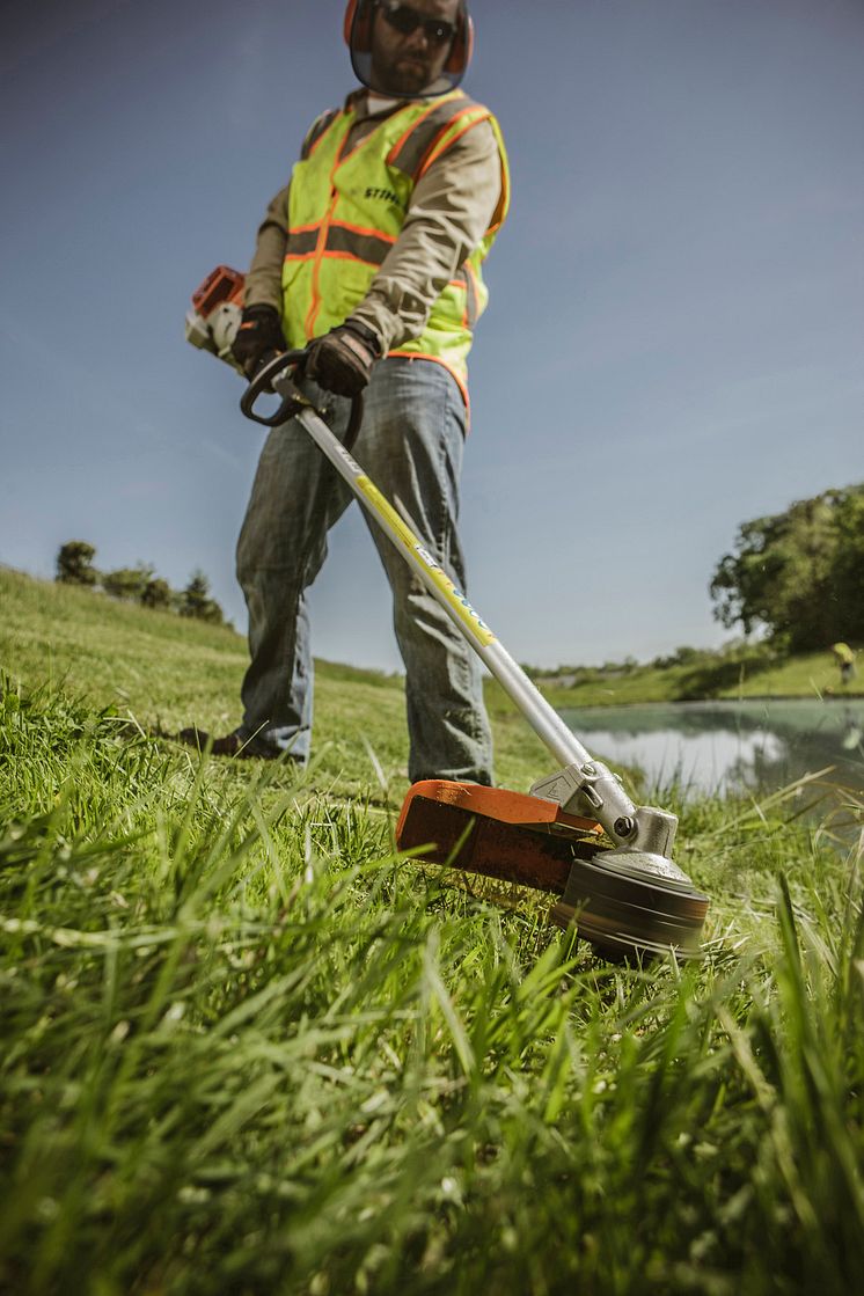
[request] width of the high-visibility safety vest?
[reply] Around 0.58 meters, I'd say.
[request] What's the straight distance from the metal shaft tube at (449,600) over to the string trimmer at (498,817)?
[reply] I'd say 0.42 meters.
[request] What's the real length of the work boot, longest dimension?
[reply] Estimated 0.29 meters.
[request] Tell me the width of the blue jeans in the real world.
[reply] About 0.51 meters.
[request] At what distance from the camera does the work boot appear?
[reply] Maybe 2.05 meters.
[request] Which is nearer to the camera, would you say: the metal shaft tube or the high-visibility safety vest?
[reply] The metal shaft tube sits closer.
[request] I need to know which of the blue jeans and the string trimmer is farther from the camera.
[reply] The blue jeans, I'd say.
